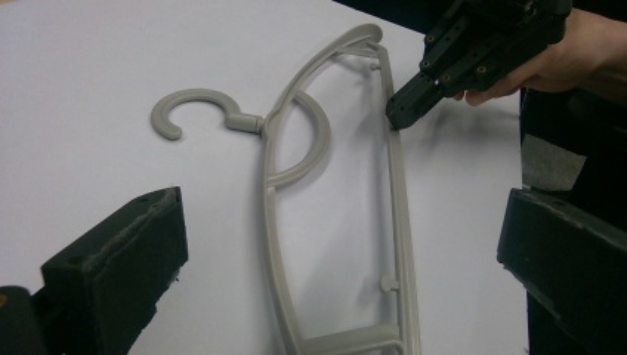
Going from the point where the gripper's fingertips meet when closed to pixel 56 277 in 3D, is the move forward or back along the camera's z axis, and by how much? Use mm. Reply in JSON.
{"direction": "back", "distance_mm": 59}

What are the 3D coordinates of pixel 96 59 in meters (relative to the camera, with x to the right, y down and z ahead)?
(-0.199, -0.108, 0.292)

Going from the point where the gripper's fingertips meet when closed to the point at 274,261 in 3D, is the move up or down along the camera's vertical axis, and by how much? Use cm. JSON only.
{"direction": "down", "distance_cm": 4.2}

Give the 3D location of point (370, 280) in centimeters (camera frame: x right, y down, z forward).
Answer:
(3.5, 6.3, 19.6)

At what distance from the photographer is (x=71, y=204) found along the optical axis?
0.631 feet

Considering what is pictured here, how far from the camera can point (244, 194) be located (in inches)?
8.73

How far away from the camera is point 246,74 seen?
0.320 m

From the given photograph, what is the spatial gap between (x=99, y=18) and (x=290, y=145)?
0.869 ft

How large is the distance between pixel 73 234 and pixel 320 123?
0.189m

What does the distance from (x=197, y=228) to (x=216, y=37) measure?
0.251 metres

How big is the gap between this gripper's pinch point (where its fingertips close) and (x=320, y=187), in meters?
0.125

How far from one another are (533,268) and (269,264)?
139mm

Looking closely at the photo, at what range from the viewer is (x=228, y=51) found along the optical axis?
0.345 m

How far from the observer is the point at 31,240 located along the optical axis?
17.4 centimetres

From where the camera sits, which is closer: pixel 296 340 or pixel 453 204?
pixel 296 340

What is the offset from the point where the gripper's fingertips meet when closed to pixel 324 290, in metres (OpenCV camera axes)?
(-0.003, 0.058, 0.072)

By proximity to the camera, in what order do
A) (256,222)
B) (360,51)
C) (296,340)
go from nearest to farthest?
(296,340) < (256,222) < (360,51)

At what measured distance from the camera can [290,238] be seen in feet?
0.671

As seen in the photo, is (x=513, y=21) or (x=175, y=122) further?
(x=175, y=122)

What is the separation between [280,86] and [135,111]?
13.2cm

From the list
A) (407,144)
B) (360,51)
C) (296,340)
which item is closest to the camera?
(296,340)

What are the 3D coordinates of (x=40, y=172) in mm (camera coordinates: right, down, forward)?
(-174, -4, 203)

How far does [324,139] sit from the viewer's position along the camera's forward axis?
0.267 meters

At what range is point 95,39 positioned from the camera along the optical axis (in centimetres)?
31.4

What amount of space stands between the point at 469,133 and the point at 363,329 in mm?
231

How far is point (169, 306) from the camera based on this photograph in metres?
0.164

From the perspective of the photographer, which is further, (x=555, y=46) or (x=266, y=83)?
(x=266, y=83)
